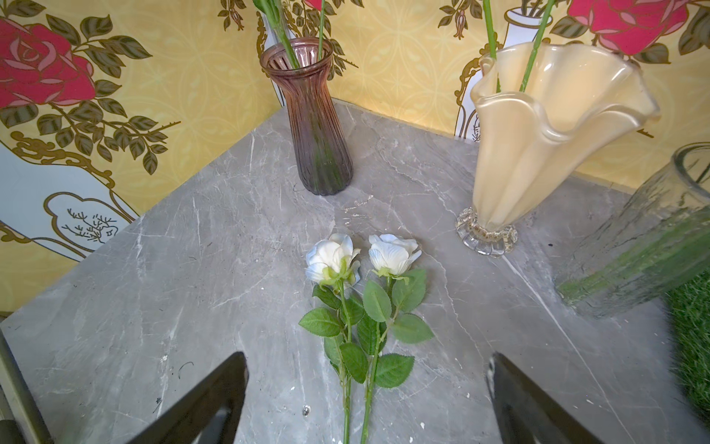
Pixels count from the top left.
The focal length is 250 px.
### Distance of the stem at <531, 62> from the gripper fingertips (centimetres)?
31.4

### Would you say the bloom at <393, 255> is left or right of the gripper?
right

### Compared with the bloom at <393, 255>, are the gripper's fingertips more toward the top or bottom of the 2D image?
bottom

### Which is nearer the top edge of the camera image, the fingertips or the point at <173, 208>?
the point at <173, 208>

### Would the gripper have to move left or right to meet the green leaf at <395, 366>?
right

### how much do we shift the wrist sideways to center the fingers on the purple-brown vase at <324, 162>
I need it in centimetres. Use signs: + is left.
+6.8

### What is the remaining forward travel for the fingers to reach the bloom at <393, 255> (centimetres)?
21.1

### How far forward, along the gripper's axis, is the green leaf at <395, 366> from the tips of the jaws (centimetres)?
13.7

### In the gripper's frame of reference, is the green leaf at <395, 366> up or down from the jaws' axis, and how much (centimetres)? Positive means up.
-19.3

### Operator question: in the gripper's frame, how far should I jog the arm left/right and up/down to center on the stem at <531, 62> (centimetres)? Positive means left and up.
[-17.1, +11.2]

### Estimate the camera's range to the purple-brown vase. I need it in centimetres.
41.7

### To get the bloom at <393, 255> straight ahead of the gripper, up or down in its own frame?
down

